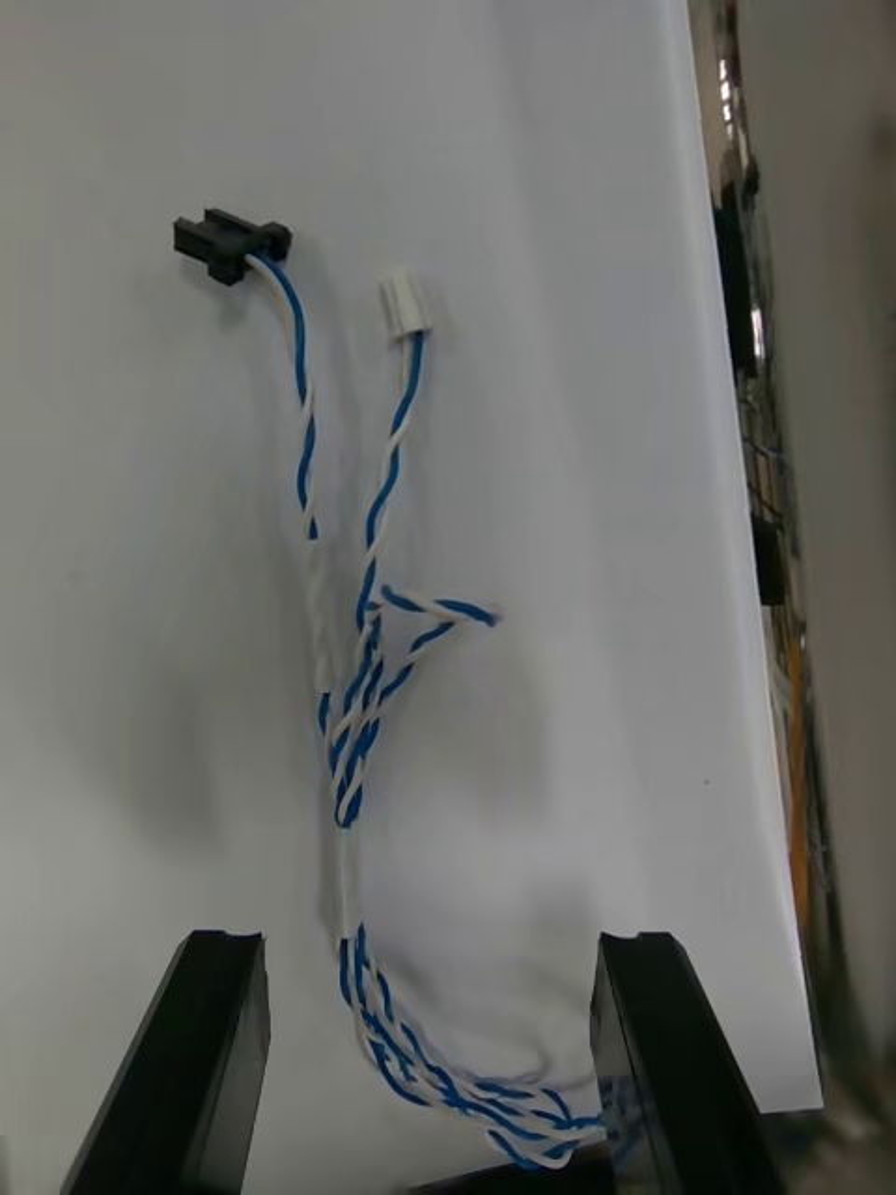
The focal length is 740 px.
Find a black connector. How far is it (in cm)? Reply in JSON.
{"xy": [230, 241], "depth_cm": 9.2}
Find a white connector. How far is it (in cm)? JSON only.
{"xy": [402, 305], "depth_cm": 10.0}
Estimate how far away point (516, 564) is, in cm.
11.2
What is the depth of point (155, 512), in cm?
10.5
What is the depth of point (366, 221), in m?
0.097
